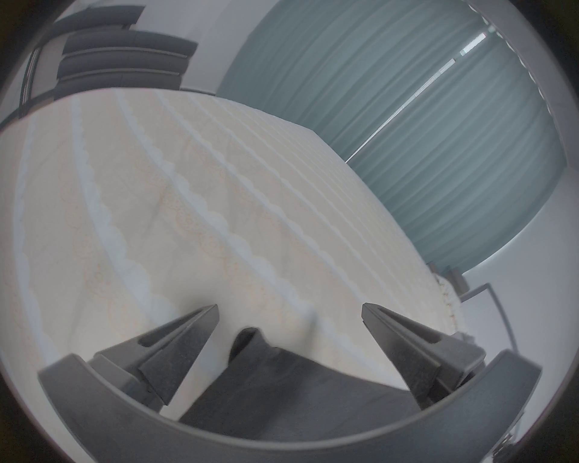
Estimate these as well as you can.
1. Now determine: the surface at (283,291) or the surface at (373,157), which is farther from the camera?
the surface at (373,157)
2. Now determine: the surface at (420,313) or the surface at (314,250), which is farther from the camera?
the surface at (420,313)
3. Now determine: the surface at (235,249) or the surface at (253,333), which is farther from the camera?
the surface at (235,249)
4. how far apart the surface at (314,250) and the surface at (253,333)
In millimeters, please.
about 120 millimetres
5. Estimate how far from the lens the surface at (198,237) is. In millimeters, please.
about 111 millimetres
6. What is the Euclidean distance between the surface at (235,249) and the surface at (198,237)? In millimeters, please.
about 31 millimetres
